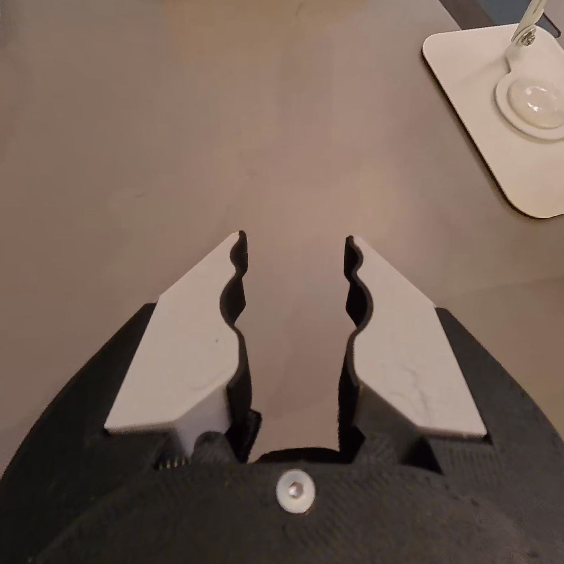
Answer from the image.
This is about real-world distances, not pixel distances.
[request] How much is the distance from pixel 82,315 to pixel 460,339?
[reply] 22.9 centimetres.
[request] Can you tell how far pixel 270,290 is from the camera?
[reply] 23.8 centimetres.
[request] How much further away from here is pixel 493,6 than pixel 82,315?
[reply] 13.1 centimetres.
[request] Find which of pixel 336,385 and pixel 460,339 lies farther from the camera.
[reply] Pixel 336,385.
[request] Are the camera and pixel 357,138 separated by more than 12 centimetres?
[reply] Yes.
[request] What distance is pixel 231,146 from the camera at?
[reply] 27.3 centimetres.
